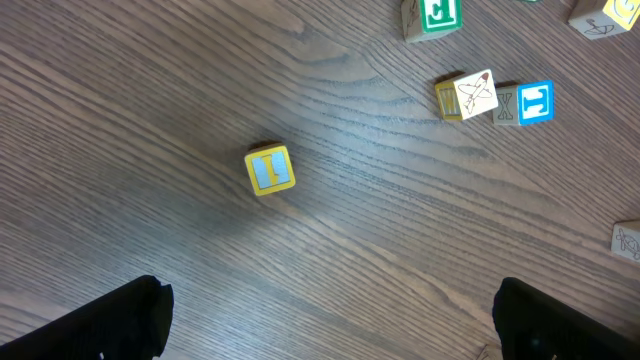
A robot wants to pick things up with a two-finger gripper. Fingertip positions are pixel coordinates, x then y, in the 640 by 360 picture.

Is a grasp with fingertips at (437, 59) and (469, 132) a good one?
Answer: Yes

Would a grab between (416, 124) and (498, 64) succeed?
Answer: Yes

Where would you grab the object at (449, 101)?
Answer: [[454, 68], [462, 122]]

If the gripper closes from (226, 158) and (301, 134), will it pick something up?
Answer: Yes

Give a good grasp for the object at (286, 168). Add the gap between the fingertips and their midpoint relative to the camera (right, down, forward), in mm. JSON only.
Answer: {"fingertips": [[237, 174], [303, 156]], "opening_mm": 52, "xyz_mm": [-39, -12, 247]}

